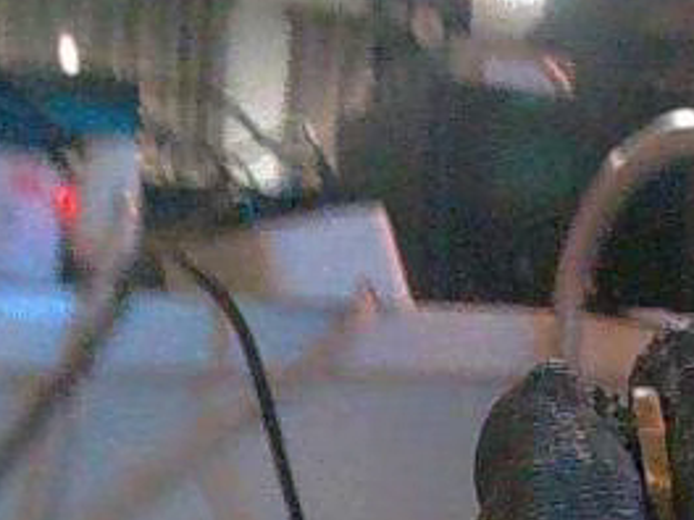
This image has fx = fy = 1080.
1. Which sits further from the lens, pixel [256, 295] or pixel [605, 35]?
pixel [605, 35]
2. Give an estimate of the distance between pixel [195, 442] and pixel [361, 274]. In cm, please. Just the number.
11.4
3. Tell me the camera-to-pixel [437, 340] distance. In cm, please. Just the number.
57.1
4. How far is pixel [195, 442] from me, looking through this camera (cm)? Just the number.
53.1
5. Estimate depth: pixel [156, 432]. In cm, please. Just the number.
52.4
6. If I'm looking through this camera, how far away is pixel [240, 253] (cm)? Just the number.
53.7
